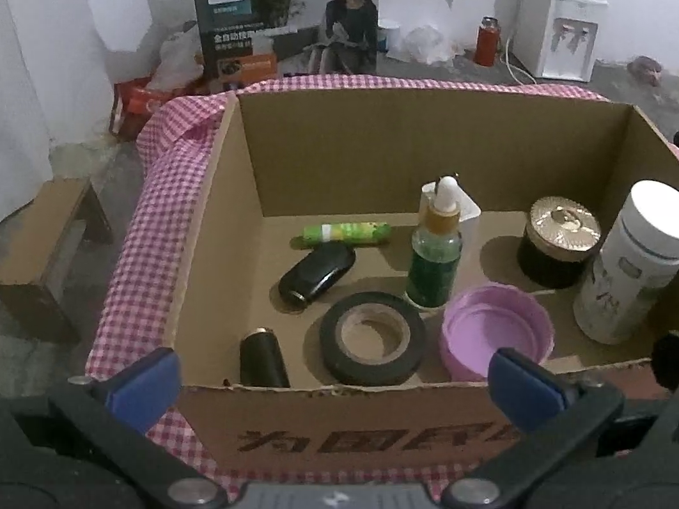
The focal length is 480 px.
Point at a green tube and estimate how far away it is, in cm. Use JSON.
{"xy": [346, 231], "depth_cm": 34.9}
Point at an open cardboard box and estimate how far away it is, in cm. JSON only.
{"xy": [228, 201], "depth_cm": 27.5}
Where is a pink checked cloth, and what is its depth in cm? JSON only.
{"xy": [152, 213], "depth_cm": 38.3}
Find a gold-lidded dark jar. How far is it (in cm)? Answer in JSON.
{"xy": [557, 240], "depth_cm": 30.9}
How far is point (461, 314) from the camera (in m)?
0.302
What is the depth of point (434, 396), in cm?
16.7
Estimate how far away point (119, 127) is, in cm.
127.0
